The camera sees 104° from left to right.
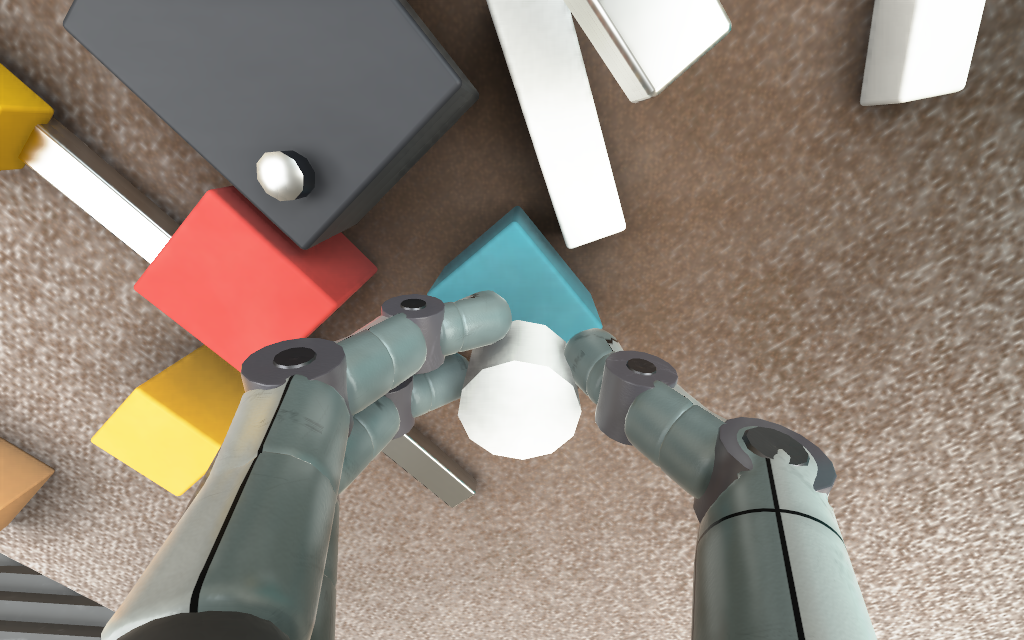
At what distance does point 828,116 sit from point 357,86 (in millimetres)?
188

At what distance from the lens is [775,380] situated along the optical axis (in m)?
0.224

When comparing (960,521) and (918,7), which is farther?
(960,521)

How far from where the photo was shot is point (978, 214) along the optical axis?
0.183 metres

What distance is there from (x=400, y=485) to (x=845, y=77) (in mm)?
317

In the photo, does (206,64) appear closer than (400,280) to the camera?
Yes

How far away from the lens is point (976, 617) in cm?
30.2

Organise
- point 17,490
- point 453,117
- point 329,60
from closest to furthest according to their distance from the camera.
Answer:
point 329,60, point 453,117, point 17,490

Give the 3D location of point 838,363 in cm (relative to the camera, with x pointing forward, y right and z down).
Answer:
(21.8, 17.7, 2.4)

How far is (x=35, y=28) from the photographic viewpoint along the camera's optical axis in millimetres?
168

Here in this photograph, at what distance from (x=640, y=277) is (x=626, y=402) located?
0.384 feet

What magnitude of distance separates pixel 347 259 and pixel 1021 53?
0.946 feet

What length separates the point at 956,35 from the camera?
138 mm

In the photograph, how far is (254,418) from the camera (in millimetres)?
62

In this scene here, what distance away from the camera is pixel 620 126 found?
0.571 ft

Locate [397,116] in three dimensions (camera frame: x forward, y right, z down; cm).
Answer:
(13.1, -3.7, -6.6)

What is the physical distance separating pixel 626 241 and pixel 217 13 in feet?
0.562

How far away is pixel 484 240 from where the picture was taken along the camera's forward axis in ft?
0.558

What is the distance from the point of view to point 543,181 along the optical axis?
0.606 ft

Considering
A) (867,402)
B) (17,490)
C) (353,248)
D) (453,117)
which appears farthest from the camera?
(17,490)

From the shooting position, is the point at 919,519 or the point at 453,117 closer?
the point at 453,117

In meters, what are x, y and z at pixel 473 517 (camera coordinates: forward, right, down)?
(0.281, -0.027, 0.138)

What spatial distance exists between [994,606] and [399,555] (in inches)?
17.42
